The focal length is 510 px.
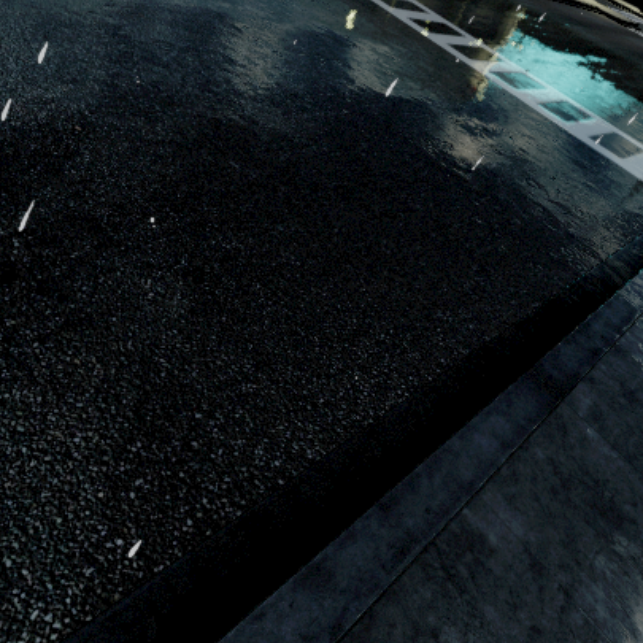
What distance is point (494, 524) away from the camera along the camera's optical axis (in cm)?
310

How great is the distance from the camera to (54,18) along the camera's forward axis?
19.3 feet

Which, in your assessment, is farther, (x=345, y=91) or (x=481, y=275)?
(x=345, y=91)

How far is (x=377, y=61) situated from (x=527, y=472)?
27.4 ft

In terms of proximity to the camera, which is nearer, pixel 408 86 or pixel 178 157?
pixel 178 157

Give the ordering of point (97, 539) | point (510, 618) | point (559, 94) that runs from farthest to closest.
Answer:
point (559, 94), point (510, 618), point (97, 539)

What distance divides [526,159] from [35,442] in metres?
8.37

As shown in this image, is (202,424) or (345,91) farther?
(345,91)

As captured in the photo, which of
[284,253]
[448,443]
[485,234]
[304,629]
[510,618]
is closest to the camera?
[304,629]

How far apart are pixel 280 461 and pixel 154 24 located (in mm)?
6590

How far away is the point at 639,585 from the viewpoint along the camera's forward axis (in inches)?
126

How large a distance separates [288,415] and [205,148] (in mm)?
3168

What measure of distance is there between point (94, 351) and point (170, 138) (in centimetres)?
280

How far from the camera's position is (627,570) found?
10.7 ft

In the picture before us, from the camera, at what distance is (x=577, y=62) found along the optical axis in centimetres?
1734

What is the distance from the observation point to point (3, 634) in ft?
7.09

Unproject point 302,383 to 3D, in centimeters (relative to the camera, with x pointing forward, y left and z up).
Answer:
(360, 14, -42)

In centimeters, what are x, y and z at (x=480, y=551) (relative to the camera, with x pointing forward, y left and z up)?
(295, -87, -126)

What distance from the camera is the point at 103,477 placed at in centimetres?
270

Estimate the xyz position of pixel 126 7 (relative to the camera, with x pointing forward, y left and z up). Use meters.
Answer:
(6.88, 2.81, 4.51)

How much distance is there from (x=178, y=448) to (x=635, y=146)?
13.0 meters

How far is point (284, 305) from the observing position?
405 centimetres

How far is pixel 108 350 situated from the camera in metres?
3.20
